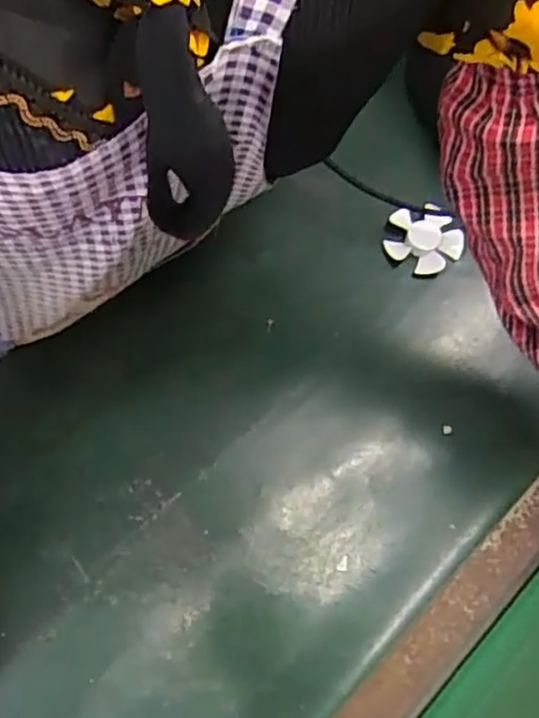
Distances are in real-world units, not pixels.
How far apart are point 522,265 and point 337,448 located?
0.715ft

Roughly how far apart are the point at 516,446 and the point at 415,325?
0.460 ft

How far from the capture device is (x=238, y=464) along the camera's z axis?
1.804ft

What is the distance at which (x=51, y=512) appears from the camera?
533mm

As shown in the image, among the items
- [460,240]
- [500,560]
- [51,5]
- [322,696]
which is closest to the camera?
[51,5]

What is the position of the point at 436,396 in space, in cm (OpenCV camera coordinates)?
(14.7, 3.3, 59.0)

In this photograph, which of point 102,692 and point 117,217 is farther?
point 102,692

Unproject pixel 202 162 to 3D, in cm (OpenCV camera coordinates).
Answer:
(-2.6, -7.6, 26.2)

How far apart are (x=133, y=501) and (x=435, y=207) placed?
387mm

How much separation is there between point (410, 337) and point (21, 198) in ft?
1.328

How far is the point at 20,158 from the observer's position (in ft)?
0.860

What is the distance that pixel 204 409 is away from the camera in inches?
22.34

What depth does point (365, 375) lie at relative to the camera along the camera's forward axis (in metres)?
0.594

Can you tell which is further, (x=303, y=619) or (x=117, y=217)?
(x=303, y=619)

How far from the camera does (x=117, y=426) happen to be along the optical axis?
556mm

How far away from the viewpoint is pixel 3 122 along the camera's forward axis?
0.802 ft

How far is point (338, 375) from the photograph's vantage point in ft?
1.932

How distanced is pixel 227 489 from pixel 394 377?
18.0cm

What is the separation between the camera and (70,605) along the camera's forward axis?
50.7 centimetres

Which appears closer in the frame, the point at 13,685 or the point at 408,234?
the point at 13,685

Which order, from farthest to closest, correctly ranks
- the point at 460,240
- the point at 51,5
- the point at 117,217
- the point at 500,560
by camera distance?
the point at 460,240
the point at 500,560
the point at 117,217
the point at 51,5

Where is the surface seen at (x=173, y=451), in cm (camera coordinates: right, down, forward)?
(-8.0, 7.7, 55.2)

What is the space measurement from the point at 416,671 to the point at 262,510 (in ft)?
0.553
